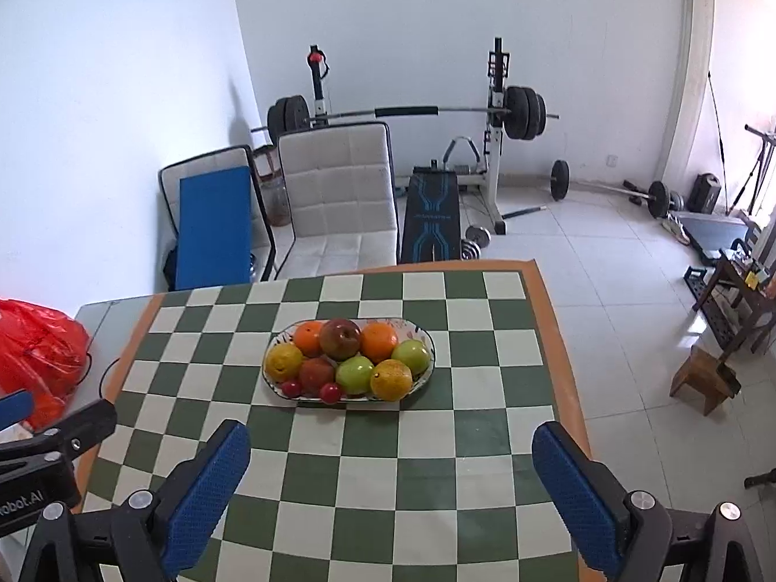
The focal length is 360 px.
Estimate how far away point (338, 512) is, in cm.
42.1
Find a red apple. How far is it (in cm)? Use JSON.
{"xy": [339, 335], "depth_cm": 51.1}
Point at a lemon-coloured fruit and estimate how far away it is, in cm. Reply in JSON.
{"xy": [390, 383], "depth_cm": 46.5}
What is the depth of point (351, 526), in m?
0.408
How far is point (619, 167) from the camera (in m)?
2.121
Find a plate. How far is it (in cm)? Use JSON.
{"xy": [407, 330], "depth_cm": 58.8}
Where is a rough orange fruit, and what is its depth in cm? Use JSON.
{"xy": [378, 338], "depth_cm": 53.7}
